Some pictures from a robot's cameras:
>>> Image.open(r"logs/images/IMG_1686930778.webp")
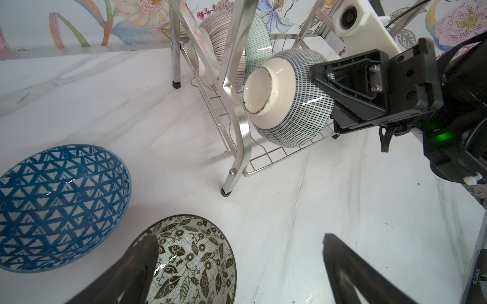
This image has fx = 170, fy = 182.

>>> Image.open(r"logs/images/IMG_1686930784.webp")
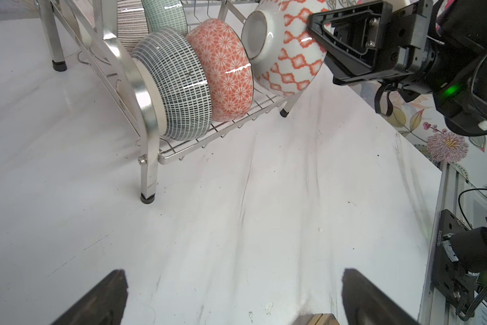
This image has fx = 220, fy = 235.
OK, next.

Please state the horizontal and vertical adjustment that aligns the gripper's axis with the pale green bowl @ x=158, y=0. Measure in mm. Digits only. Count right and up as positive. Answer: -87, +124
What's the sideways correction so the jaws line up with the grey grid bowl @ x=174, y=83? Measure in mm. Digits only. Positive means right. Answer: -51
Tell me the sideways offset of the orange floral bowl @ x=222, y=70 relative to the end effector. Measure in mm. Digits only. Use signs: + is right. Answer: -10
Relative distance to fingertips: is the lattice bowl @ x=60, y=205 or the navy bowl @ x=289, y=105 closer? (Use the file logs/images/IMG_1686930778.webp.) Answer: navy bowl
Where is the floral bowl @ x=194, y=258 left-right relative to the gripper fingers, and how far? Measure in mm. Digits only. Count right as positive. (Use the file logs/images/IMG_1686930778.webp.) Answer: -58
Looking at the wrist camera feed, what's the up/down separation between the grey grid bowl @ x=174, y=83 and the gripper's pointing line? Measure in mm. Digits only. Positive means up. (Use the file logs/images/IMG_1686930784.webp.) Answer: +54
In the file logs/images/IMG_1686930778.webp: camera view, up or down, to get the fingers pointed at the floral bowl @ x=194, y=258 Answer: down
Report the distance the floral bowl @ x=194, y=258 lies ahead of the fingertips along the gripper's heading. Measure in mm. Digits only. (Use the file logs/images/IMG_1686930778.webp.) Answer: 74
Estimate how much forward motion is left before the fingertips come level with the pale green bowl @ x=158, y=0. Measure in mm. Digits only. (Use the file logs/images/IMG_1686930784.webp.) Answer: 247
